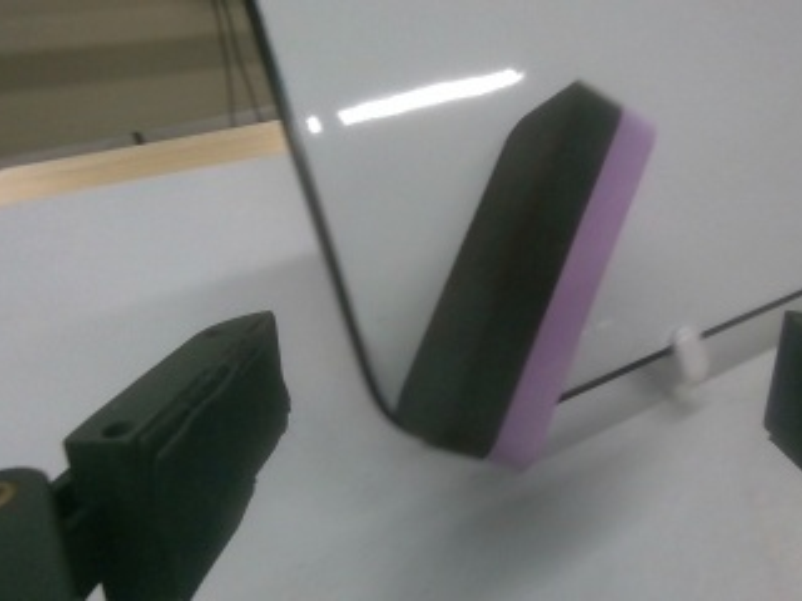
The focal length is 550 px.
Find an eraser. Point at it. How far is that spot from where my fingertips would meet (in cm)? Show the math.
Where the fingertips would meet: pixel (515, 336), depth ≈ 11.4 cm
Eraser: pixel (527, 284), depth ≈ 14.3 cm
Forward = object depth − fingertip depth = 14.3 − 11.4 = 2.9 cm
Right of the fingertips ≈ 0.6 cm
Down from the fingertips ≈ -1.2 cm
Total distance = √(forward² + right² + down²) = √(2.9² + 0.6² + (-1.2)²) = 3.2 cm
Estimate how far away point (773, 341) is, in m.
0.260
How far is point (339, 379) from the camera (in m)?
0.237
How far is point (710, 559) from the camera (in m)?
0.188
